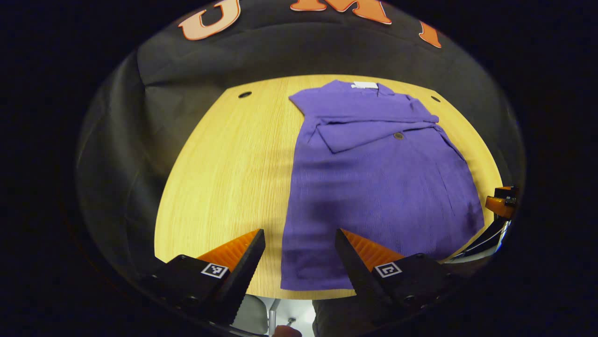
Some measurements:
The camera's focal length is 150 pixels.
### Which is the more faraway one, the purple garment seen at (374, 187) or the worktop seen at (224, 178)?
worktop

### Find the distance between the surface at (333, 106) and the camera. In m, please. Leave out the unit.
0.380

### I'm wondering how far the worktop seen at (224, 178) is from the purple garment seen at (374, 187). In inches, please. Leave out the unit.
11.1

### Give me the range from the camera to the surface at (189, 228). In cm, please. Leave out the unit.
21.7

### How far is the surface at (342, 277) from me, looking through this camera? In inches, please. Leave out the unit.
5.8

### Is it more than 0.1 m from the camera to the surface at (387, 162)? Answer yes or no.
yes

